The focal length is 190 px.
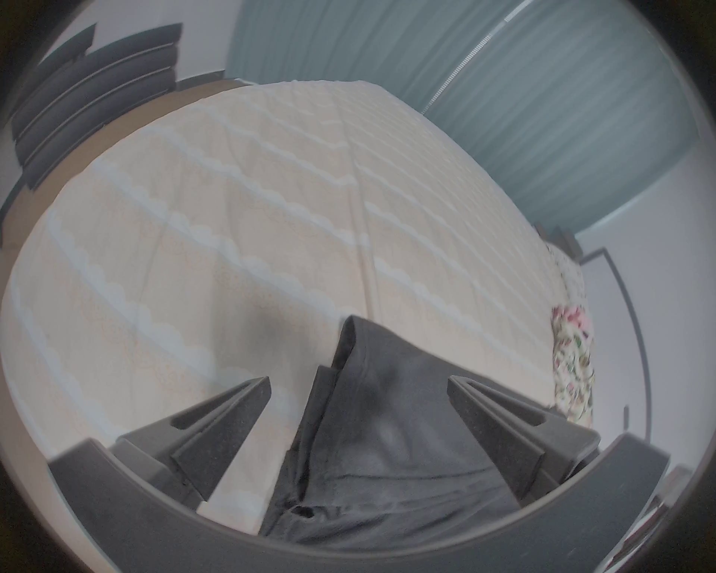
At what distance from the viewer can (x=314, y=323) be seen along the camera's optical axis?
5.55 inches

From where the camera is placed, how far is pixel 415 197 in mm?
287

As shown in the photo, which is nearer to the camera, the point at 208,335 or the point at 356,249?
the point at 208,335

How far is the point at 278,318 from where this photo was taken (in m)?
0.130

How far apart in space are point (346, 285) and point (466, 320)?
0.167 metres

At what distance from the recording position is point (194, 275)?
11.2 centimetres

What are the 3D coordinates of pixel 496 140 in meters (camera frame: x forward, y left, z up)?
(0.934, -0.945, 0.986)

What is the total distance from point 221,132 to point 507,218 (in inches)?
34.48

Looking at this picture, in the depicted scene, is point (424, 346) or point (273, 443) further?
point (424, 346)

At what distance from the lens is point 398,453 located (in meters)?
0.125

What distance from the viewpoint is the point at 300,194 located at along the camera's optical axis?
7.32 inches

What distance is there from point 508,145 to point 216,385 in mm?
1732

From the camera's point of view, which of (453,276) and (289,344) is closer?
(289,344)

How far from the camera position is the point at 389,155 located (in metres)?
0.320

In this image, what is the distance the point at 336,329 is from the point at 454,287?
17.6 cm

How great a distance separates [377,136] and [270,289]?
0.387 m

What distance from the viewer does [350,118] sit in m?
0.329

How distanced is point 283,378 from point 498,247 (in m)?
0.504

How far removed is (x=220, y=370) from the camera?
0.099 metres

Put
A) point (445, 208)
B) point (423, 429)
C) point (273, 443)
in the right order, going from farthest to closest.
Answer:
point (445, 208) > point (423, 429) > point (273, 443)

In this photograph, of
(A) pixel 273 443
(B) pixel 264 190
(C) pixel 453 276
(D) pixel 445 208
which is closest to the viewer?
(A) pixel 273 443

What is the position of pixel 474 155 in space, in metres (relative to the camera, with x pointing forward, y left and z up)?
(1.079, -0.836, 0.927)

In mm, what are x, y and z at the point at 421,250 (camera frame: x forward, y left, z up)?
(236, -81, 46)
